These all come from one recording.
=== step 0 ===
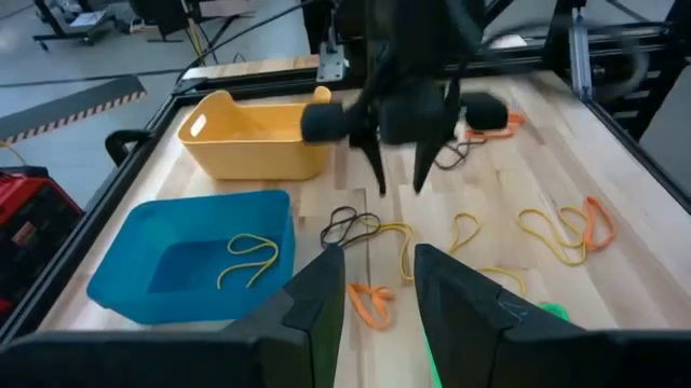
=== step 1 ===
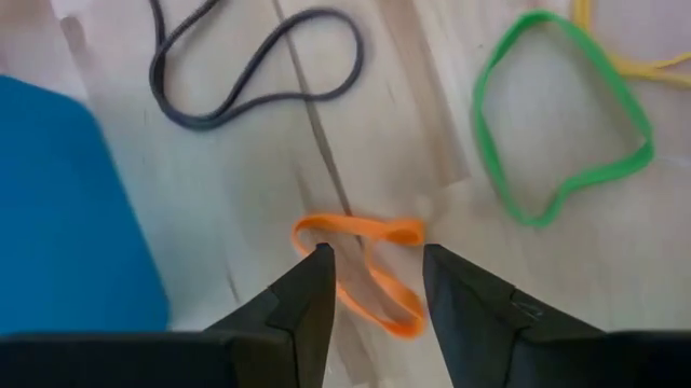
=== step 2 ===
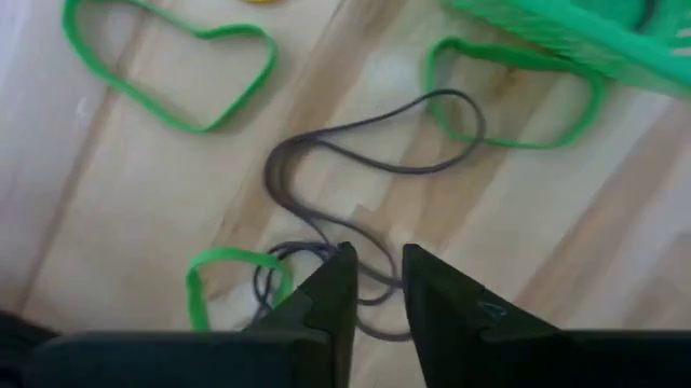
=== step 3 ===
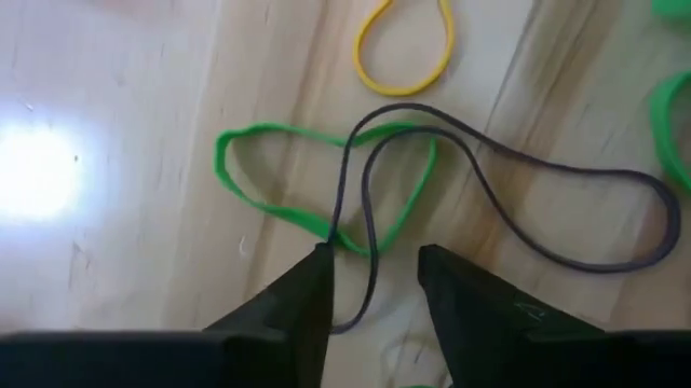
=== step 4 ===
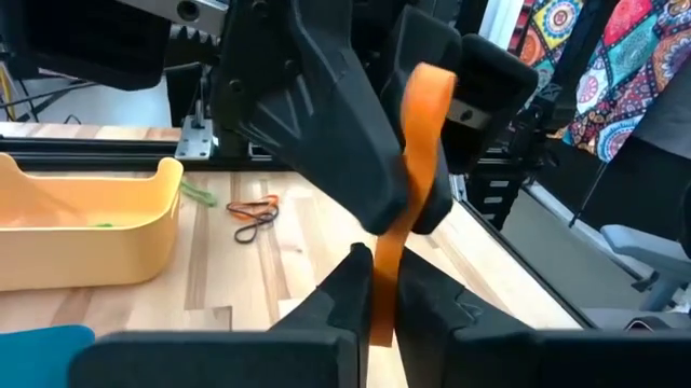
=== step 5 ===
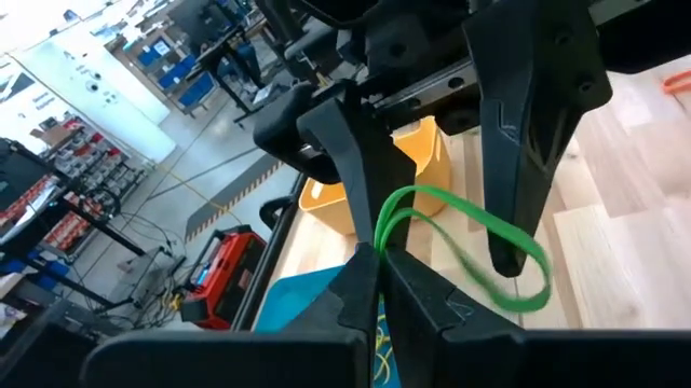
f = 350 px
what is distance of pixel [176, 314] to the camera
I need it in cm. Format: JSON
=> {"result_cm": 238.2}
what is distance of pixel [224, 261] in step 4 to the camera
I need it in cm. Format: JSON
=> {"result_cm": 38.5}
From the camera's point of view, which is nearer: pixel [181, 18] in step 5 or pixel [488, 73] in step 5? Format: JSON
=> {"result": "pixel [488, 73] in step 5"}
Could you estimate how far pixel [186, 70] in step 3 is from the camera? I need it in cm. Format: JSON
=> {"result_cm": 10.8}
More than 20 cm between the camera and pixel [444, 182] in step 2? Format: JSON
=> {"result": false}
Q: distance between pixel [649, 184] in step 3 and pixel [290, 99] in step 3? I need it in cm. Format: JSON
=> {"result_cm": 9.6}
